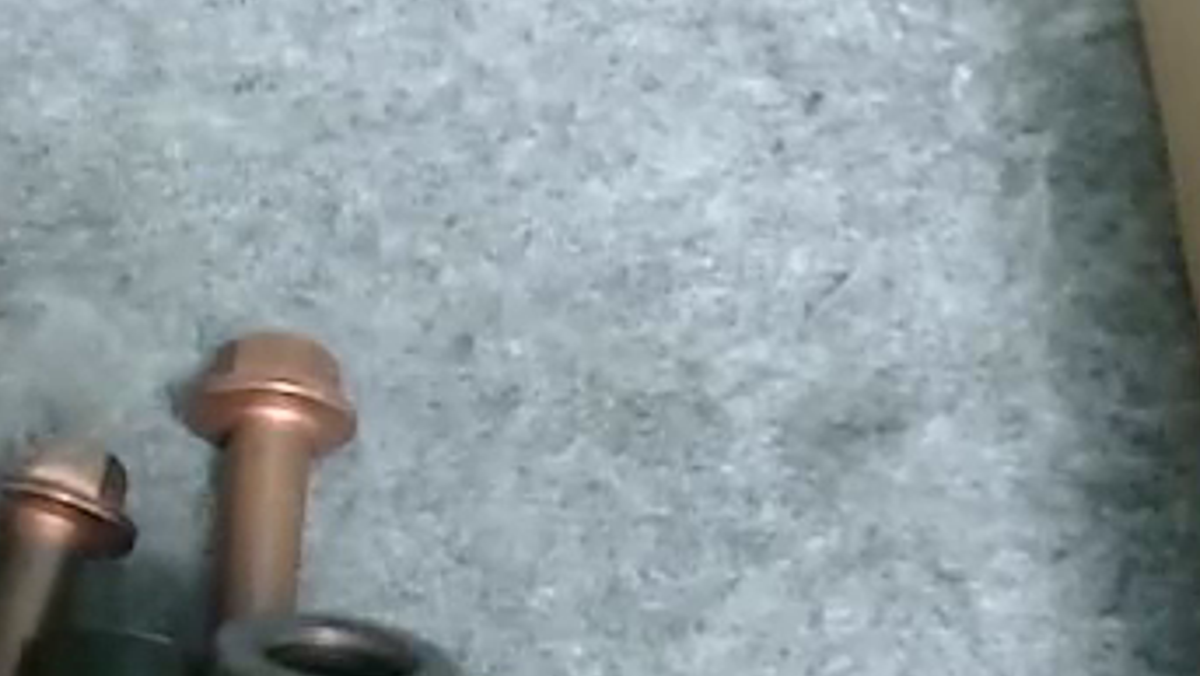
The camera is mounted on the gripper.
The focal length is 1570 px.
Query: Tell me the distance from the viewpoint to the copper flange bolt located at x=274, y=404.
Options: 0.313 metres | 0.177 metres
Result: 0.177 metres
